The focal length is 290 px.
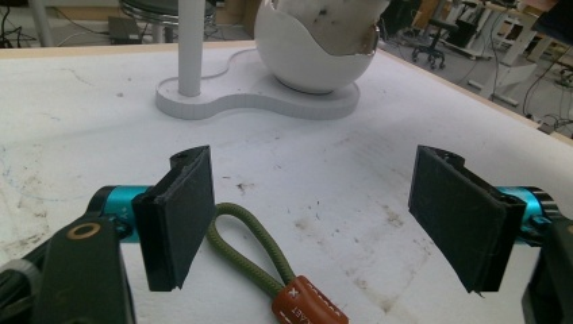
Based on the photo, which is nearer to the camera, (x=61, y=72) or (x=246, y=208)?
(x=246, y=208)

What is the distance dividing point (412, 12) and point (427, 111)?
14.038 feet

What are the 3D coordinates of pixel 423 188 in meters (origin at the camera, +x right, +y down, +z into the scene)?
(0.049, 0.009, 0.104)

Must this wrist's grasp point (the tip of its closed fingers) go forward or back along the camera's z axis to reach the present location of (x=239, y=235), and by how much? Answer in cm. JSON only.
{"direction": "forward", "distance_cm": 6.7}

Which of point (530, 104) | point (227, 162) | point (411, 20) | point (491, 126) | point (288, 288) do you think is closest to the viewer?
point (288, 288)

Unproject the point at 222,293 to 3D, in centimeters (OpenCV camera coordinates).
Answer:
(-3.3, 6.7, 15.0)

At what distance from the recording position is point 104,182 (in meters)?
0.19

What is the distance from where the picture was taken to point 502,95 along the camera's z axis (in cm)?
279.0

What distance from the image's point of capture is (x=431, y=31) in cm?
391.8

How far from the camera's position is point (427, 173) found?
100 mm

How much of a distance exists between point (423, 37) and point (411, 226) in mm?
4394

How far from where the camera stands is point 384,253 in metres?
0.20

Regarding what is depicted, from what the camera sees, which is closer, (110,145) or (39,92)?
(110,145)

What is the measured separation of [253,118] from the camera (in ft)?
0.96

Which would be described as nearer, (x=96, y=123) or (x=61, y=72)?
(x=96, y=123)

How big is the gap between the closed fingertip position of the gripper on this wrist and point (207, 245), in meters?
0.09

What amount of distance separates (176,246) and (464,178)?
0.267 feet

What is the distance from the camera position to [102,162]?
20.1 cm

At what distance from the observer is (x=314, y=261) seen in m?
0.18

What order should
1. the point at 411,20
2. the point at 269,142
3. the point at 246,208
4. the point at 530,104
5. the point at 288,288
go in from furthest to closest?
the point at 411,20 > the point at 530,104 > the point at 269,142 > the point at 246,208 > the point at 288,288

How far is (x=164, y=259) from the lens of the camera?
75 millimetres

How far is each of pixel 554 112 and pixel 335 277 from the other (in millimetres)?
3788

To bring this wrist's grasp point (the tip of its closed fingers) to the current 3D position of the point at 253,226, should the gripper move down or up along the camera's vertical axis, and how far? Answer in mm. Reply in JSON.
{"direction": "down", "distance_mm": 31}

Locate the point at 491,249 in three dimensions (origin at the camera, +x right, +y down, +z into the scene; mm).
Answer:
(51, 22, 72)

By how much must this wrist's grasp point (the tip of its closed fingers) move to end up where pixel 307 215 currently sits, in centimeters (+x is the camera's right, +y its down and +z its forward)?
(0.5, 3.0, 9.3)

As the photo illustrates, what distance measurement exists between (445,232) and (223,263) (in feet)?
0.38

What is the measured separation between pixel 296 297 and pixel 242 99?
0.21 m
